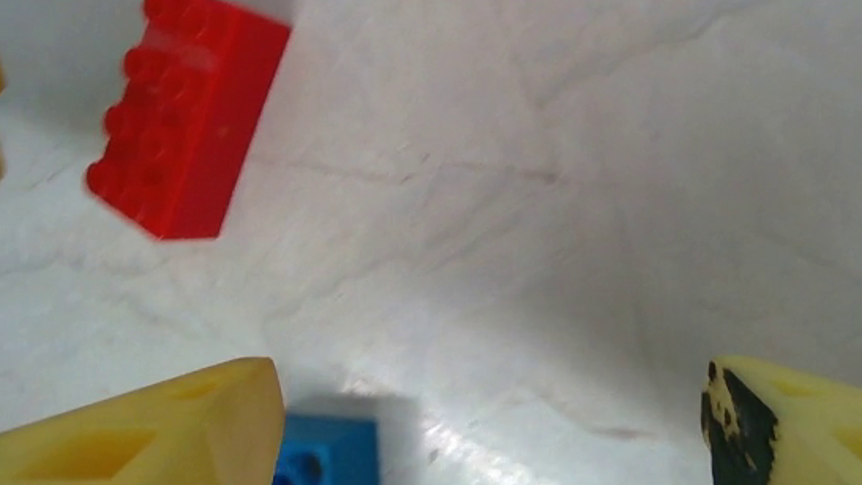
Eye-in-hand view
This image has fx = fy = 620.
**Is it necessary for the red lego @ column 201, row 67 to move right to become aligned with the motionless gripper? Yes or no?**
Yes.

**In the photo, which way is toward the red lego @ column 201, row 67 for the gripper, vertically speaking?**
up

